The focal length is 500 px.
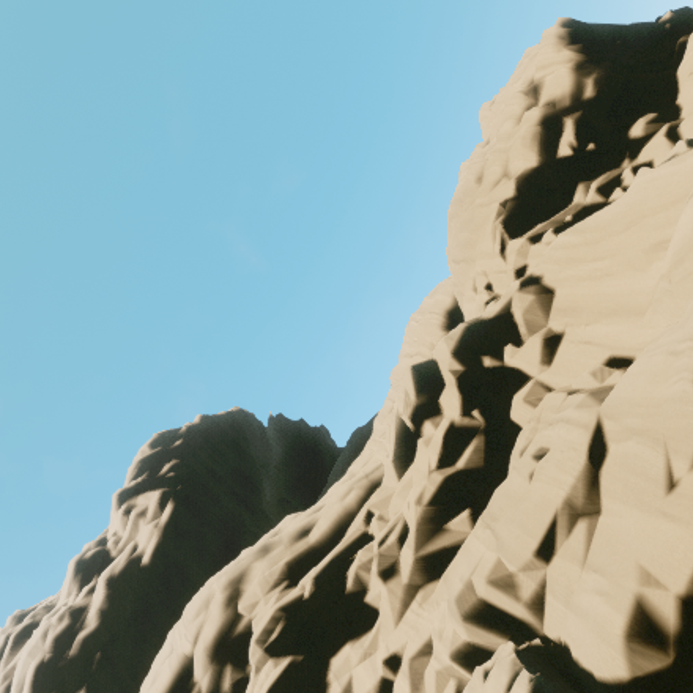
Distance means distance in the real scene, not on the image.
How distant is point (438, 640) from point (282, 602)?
23.9 ft

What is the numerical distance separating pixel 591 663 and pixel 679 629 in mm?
1527

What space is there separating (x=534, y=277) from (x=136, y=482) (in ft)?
147

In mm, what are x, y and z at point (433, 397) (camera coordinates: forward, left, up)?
(18611, -3086, -1853)

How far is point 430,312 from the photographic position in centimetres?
3361

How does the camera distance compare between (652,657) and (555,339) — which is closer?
(652,657)

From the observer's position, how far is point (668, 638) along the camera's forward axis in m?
8.23

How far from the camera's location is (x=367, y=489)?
21712 mm

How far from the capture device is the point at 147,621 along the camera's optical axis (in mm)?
36459

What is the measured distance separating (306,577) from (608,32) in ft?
89.4

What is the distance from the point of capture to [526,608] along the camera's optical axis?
1140 cm

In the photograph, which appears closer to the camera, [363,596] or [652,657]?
[652,657]

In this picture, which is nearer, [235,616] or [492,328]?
[492,328]

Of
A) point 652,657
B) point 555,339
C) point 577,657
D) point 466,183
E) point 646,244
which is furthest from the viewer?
point 466,183

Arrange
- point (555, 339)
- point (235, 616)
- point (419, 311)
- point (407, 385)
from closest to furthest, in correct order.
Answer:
1. point (555, 339)
2. point (407, 385)
3. point (235, 616)
4. point (419, 311)

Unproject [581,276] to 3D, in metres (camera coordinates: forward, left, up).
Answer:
(15.46, -6.84, 2.07)

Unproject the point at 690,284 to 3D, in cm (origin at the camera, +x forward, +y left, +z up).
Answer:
(1149, -732, 134)

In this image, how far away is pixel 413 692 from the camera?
1377 cm

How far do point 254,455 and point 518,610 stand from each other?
50826 mm

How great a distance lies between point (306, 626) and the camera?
17908 mm

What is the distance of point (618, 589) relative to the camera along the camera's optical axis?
29.4 feet

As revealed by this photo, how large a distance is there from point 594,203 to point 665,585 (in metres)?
14.1

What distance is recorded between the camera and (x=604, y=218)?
15.2 metres
